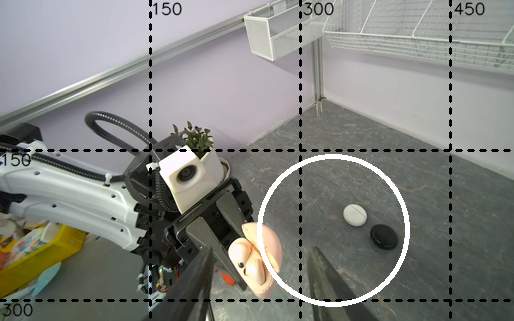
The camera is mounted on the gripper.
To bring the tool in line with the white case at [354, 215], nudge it right.
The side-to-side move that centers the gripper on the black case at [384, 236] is 267 millimetres to the right.
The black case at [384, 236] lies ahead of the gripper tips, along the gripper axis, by 203 millimetres.
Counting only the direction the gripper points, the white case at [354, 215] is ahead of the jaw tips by 254 millimetres.
